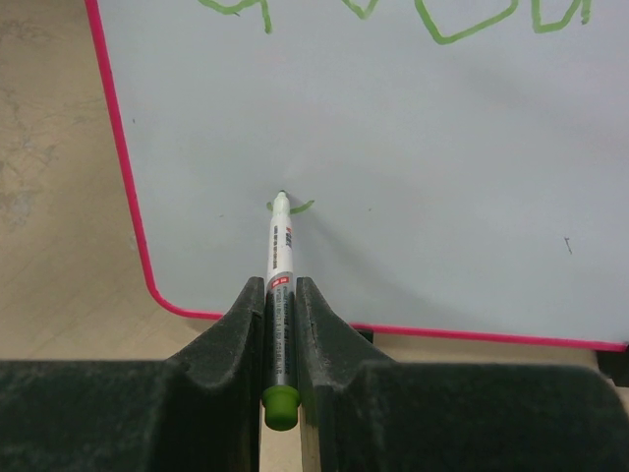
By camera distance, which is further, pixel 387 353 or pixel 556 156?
pixel 387 353

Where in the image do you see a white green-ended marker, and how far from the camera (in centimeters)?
[280, 285], 14.0 centimeters

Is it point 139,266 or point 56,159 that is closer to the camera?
point 139,266

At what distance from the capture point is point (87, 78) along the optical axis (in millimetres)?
381

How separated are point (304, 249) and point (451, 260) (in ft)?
0.26

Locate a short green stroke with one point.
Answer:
(291, 206)

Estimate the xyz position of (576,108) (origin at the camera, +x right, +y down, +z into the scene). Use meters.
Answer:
(0.113, -0.055, 0.191)

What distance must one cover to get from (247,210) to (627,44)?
0.18m

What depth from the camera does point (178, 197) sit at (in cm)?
22.8

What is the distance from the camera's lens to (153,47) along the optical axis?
191mm

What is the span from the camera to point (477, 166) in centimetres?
20.8

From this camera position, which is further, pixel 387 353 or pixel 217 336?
pixel 387 353

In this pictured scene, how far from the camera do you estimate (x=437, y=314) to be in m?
0.26

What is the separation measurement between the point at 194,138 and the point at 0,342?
229mm

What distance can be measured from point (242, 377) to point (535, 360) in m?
0.27

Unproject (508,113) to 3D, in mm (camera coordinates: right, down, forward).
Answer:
(85, -54, 194)

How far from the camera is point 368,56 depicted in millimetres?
187

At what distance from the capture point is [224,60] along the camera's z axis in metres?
0.19

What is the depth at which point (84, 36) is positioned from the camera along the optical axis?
0.40 metres
